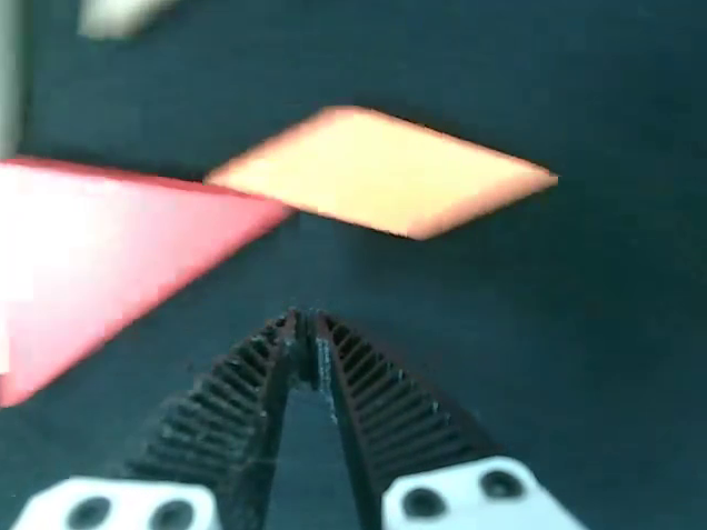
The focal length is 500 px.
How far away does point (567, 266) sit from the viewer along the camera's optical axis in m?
0.142

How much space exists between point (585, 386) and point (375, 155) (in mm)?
96

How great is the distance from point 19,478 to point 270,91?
0.151 metres

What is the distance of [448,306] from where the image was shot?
145mm

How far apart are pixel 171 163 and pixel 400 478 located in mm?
93

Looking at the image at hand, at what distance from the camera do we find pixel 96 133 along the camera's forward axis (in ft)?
0.412

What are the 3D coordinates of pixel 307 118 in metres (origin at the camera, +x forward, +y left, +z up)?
(0.125, 0.011, 0.036)

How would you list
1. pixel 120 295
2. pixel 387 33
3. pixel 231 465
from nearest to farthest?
pixel 231 465, pixel 387 33, pixel 120 295

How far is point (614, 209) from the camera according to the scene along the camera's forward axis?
0.136 meters

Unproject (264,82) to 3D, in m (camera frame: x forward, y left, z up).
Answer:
(0.122, 0.022, 0.044)

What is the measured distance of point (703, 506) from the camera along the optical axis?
0.178m

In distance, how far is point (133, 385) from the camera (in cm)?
15.5

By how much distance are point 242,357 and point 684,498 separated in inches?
6.49

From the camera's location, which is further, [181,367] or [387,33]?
[181,367]

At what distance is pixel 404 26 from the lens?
117mm

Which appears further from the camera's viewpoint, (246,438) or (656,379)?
(656,379)

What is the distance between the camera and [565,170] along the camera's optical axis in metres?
0.131

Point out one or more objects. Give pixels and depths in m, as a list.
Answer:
- orange parallelogram (381, 189): 0.132 m
- dark table (576, 332): 0.149 m
- red triangle (98, 253): 0.138 m
